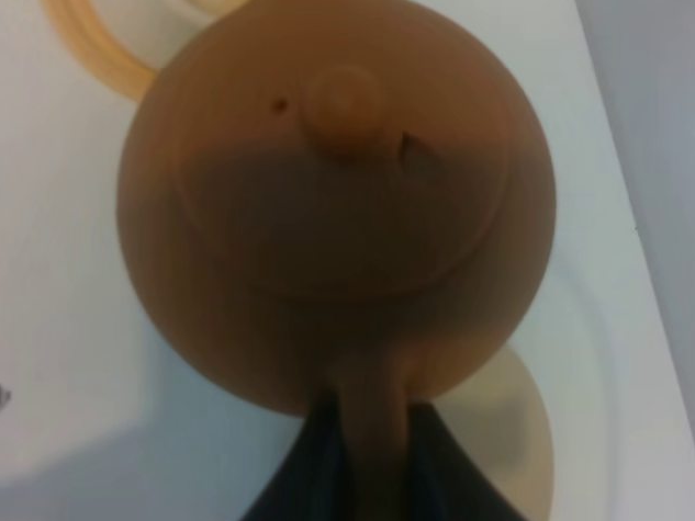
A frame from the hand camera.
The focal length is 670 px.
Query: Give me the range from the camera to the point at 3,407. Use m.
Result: Around 0.163 m.
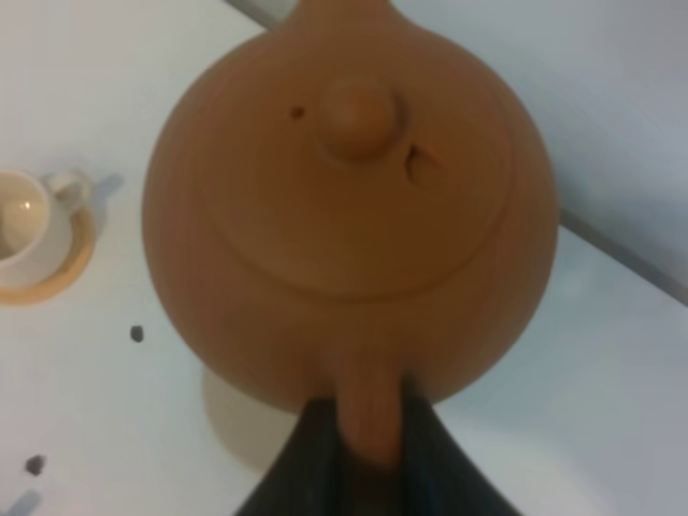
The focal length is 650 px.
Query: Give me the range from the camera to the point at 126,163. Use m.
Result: Around 0.397 m.
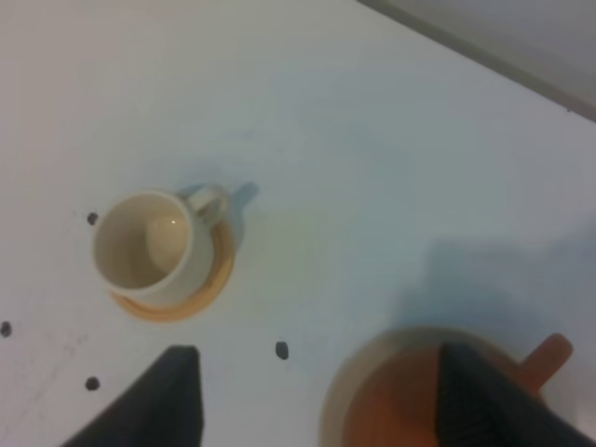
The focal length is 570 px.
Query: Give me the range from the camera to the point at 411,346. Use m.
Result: Around 0.282 m.
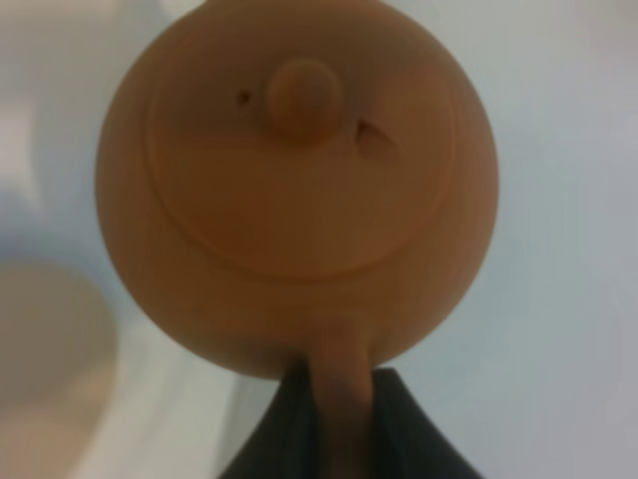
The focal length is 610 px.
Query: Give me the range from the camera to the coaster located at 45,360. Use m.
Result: Around 0.230 m.
